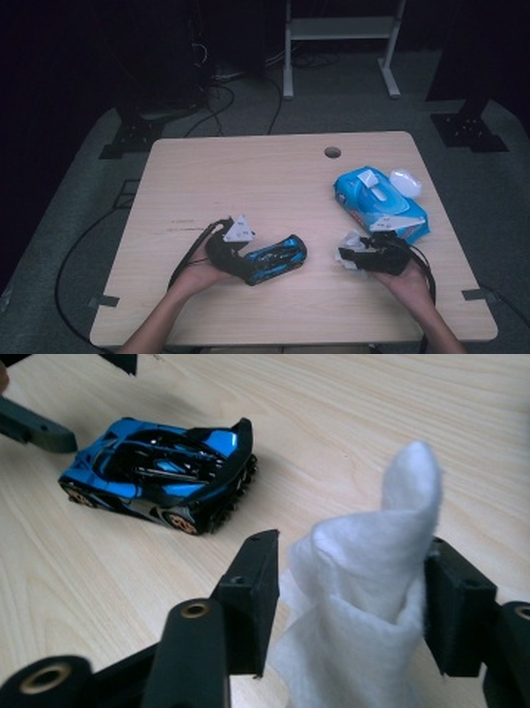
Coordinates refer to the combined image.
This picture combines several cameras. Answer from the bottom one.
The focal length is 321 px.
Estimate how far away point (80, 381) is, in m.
0.34
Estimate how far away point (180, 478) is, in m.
0.18
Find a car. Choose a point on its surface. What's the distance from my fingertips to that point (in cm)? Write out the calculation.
Where the fingertips would meet: pixel (335, 549), depth ≈ 11.2 cm
Car: pixel (156, 474), depth ≈ 18.6 cm
Forward = object depth - fingertip depth = 18.6 - 11.2 = 7.4 cm
Right of the fingertips ≈ -9.8 cm
Down from the fingertips ≈ -3.9 cm
Total distance = √(forward² + right² + down²) = √(7.4² + (-9.8)² + (-3.9)²) = 12.9 cm
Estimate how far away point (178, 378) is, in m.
0.30
